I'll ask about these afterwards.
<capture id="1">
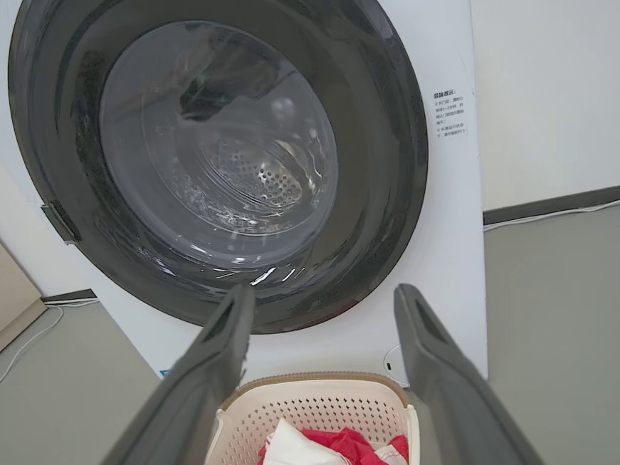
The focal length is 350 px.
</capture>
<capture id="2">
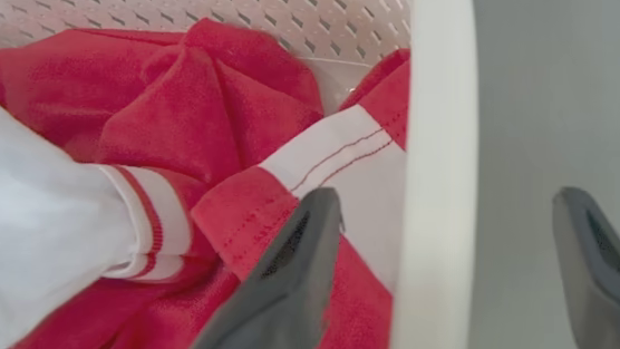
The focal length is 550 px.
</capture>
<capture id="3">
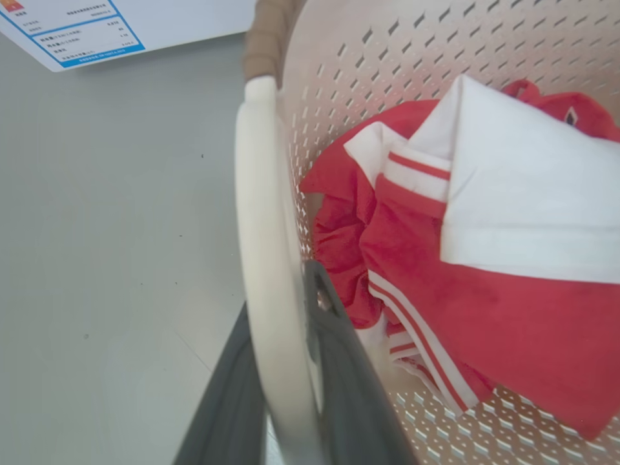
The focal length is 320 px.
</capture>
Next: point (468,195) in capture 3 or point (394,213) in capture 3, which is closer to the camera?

point (468,195) in capture 3

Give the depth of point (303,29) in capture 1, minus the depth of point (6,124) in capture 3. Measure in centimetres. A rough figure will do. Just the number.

10

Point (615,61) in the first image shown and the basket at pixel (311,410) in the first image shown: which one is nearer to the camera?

basket at pixel (311,410) in the first image shown

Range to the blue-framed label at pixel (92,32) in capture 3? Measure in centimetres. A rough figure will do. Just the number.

16

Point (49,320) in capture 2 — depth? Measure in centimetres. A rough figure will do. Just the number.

16

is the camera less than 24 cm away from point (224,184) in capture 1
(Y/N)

N

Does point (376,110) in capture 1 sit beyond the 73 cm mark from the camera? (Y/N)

N

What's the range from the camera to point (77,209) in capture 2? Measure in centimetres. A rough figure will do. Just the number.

16

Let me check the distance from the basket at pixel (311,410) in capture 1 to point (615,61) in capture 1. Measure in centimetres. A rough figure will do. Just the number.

92

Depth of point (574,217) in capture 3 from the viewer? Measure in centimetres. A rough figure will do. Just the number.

12

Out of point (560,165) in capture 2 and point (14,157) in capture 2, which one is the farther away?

point (560,165) in capture 2

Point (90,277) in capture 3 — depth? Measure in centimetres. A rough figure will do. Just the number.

22

